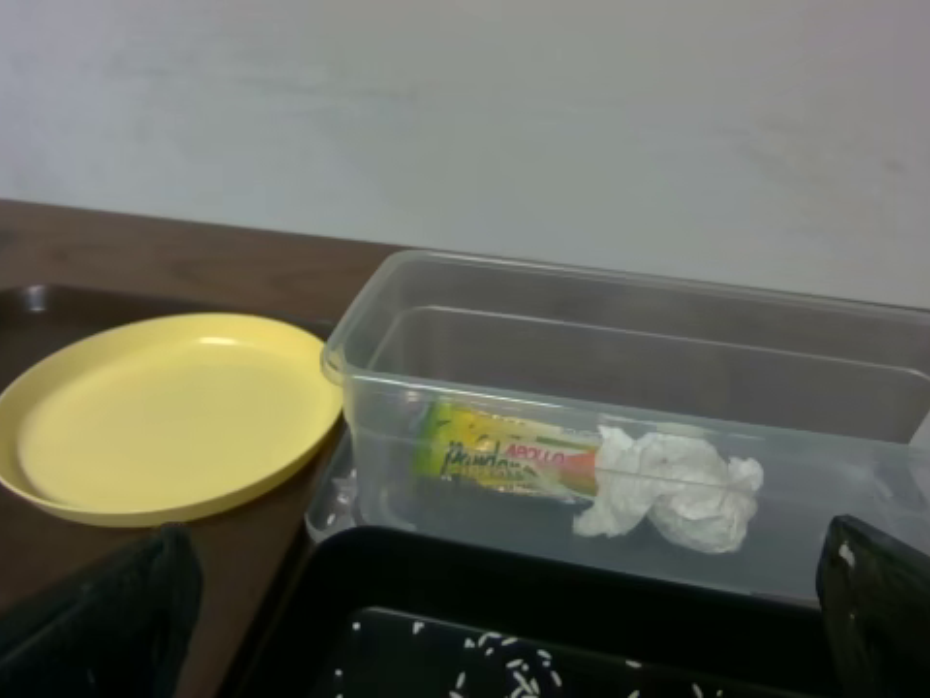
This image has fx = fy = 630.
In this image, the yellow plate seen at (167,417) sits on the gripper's left.
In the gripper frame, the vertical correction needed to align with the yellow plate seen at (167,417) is 11.8 centimetres down.
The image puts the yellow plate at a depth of 36.4 centimetres.
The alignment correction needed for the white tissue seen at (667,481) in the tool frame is 7.0 centimetres right and 8.8 centimetres down.
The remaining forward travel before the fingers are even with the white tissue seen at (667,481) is 14.2 centimetres.
